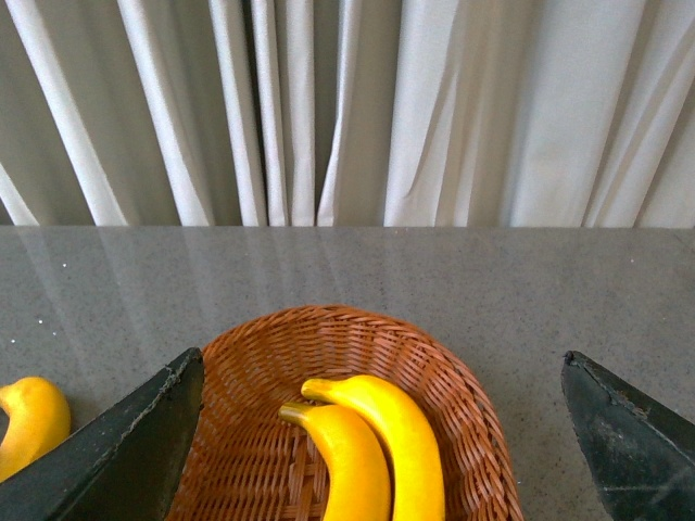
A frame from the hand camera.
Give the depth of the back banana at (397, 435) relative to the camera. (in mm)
Looks like 290mm.
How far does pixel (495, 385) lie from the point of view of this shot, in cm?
About 38.8cm from the camera.
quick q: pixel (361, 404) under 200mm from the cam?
no
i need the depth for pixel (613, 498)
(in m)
Its depth is about 0.084m.
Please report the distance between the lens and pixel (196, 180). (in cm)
It's about 60.9cm away.
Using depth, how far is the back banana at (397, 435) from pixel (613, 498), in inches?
Straight line: 8.6in.
